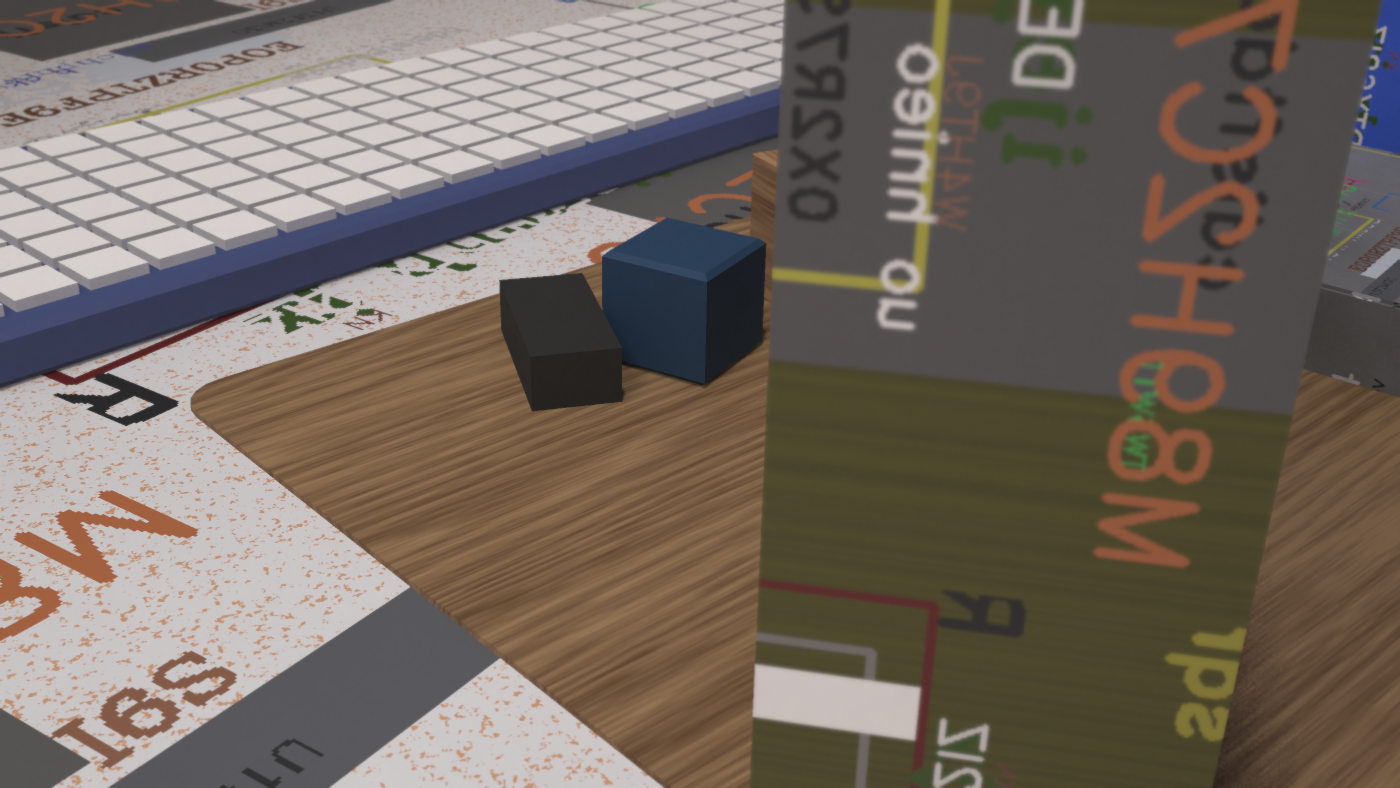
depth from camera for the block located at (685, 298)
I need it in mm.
368
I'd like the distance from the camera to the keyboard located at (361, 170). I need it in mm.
465
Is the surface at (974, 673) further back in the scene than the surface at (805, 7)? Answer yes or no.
yes
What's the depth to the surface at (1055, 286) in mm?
165
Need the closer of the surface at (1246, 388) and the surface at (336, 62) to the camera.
surface at (1246, 388)
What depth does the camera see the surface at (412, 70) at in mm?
562
